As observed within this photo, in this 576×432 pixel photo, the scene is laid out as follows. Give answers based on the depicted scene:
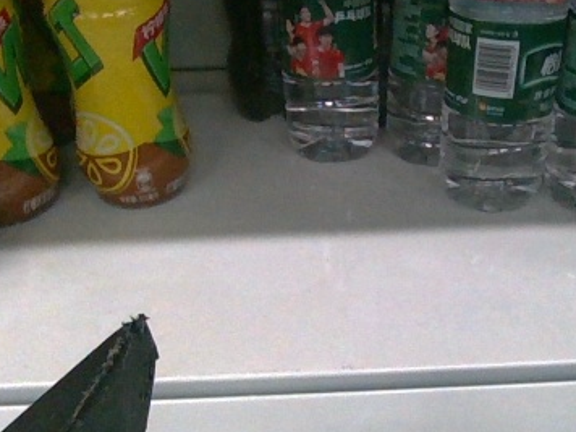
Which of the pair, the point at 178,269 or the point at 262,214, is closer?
the point at 178,269

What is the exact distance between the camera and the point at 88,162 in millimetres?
391

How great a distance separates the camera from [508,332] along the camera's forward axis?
296mm

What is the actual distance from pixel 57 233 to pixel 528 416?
0.894ft

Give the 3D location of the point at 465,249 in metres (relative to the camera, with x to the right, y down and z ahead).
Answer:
(0.098, 0.019, 0.353)

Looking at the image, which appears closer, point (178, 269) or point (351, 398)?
point (351, 398)

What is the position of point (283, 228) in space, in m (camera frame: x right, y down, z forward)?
(-0.002, 0.008, 0.383)

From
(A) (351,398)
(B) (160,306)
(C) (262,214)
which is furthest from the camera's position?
(C) (262,214)

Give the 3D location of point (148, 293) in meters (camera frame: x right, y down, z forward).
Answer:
(-0.070, 0.039, 0.341)

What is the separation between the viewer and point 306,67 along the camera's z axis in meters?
0.412

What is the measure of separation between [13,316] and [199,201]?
0.416 ft

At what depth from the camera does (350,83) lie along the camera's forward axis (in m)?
0.415

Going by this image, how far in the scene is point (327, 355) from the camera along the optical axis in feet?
0.964

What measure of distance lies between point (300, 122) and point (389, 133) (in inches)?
2.43

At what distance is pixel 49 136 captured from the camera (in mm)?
403

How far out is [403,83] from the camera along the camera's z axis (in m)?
0.417

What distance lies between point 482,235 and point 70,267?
226 mm

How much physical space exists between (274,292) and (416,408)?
0.315ft

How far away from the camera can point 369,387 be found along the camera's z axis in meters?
0.284

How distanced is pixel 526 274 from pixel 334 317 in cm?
10.5

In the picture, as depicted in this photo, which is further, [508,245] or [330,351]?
[508,245]

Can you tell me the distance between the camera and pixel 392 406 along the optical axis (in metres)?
0.277

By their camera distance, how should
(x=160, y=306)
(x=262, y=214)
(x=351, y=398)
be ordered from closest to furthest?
(x=351, y=398) → (x=160, y=306) → (x=262, y=214)
